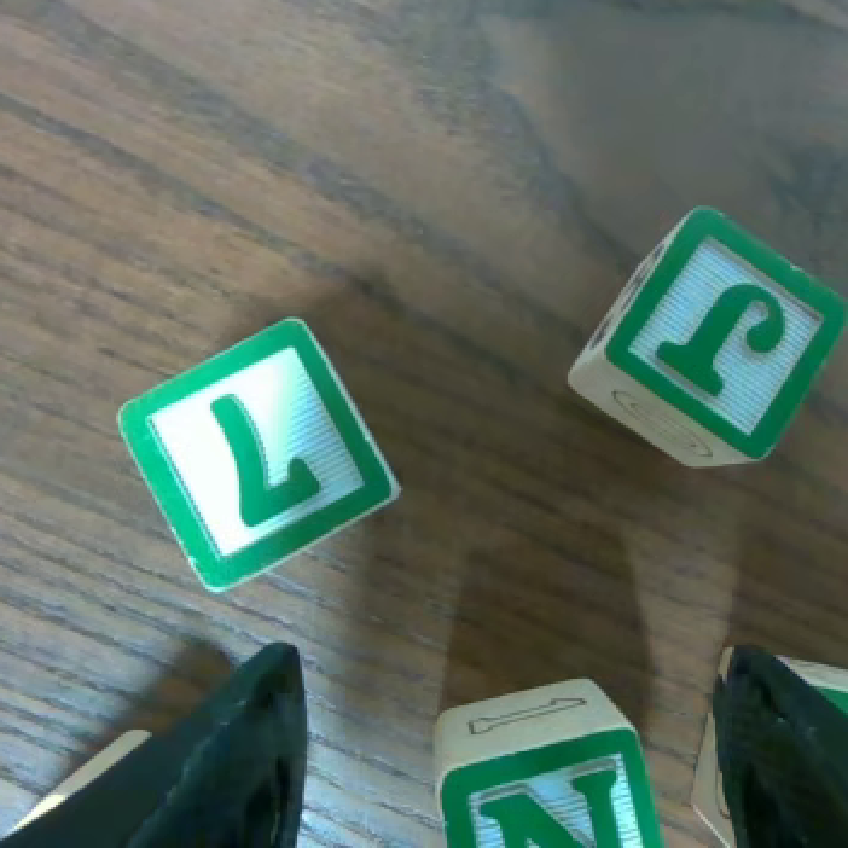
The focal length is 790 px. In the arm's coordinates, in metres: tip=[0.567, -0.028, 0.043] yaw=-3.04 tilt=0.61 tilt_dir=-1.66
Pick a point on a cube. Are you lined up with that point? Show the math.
Cube: at (701, 361)
Spot straight below the gripper: (466, 637)
Offset right in the picture ≈ 0.033 m
Offset up in the picture ≈ 0.045 m
Picture right, in the arm's axes = (cos(yaw), sin(yaw)) = (cos(-3.04), sin(-3.04)) = (-0.995, -0.101)
Picture up, in the arm's axes = (-sin(yaw), cos(yaw)) = (0.101, -0.995)
Move = offset right · picture right + offset up · picture up = 0.033 · (-0.995, -0.101) + 0.045 · (0.101, -0.995) = (-0.028, -0.048) m
Target = tip + move = (0.567, -0.028) + (-0.028, -0.048) = (0.539, -0.076) m
Length of the move = √((-0.028)² + (-0.048)²) = 0.056 m
Lined up (within 0.02 m)? 0.056 ≥ 0.02, so no
